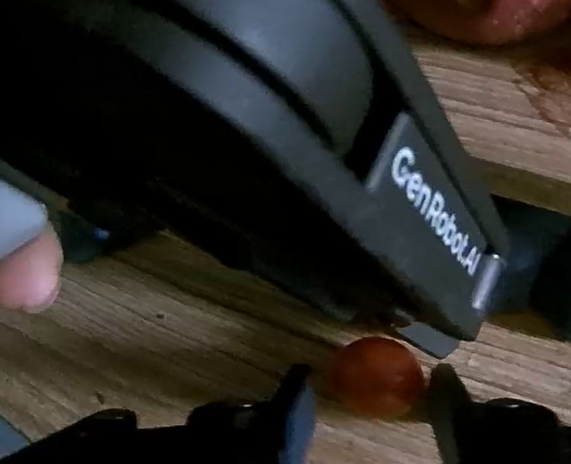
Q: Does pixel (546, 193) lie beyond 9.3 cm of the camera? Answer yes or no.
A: Yes
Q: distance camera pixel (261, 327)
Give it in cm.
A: 19.0 cm
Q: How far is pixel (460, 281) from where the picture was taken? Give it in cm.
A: 8.2 cm
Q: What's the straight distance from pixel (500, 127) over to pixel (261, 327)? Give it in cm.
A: 10.0 cm
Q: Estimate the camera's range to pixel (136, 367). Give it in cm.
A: 18.9 cm
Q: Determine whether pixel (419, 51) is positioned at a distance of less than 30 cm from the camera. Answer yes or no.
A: Yes
